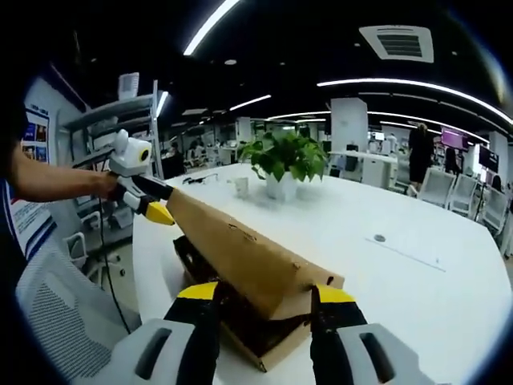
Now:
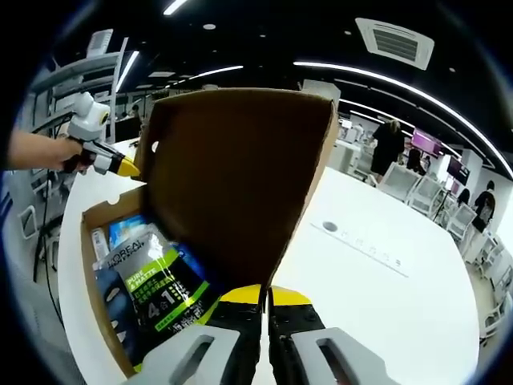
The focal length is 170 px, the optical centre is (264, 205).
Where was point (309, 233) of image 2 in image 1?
[363, 246]
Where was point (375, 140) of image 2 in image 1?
[410, 147]
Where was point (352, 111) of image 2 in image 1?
[382, 122]
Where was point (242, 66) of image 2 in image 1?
[270, 96]
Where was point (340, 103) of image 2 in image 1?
[369, 115]
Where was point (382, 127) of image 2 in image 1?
[413, 131]
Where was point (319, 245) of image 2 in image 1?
[372, 254]
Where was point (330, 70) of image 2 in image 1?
[352, 85]
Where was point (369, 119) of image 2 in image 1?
[400, 127]
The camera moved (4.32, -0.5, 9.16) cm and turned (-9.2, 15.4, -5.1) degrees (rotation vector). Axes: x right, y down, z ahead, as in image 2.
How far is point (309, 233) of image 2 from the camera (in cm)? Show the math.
Same point in image 1: (363, 246)
Lens distortion: too large to triangulate
Estimated depth ≈ 37.3 cm
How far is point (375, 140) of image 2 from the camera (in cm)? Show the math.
Same point in image 1: (410, 147)
Lens distortion: too large to triangulate
Estimated depth ≈ 209.9 cm
